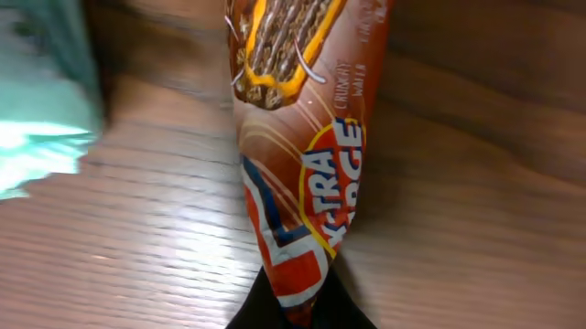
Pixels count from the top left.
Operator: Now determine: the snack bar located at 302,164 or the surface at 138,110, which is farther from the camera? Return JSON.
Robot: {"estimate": "surface at 138,110"}
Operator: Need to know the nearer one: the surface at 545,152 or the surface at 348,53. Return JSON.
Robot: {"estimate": "surface at 348,53"}
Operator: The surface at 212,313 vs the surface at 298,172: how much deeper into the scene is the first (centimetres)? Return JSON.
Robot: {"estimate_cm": 4.7}
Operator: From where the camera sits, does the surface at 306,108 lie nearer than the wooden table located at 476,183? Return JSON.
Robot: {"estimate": true}
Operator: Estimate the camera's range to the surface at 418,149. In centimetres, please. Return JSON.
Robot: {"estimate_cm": 9.5}
